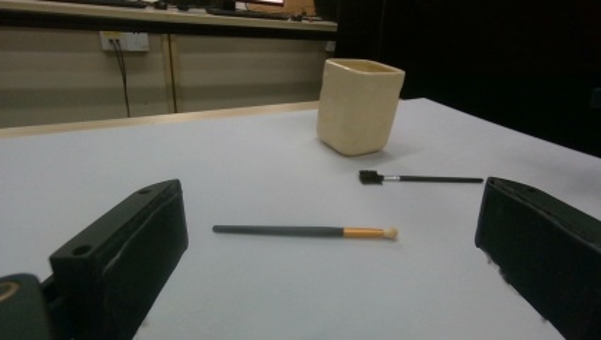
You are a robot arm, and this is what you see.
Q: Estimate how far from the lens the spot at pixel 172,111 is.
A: around 151 cm
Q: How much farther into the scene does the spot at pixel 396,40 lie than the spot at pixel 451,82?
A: around 26 cm
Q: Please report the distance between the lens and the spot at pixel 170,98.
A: around 147 cm
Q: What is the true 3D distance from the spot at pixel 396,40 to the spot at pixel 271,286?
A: around 144 cm
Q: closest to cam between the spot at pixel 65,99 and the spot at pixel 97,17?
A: the spot at pixel 97,17
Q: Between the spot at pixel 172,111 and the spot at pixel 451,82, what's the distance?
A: around 125 cm
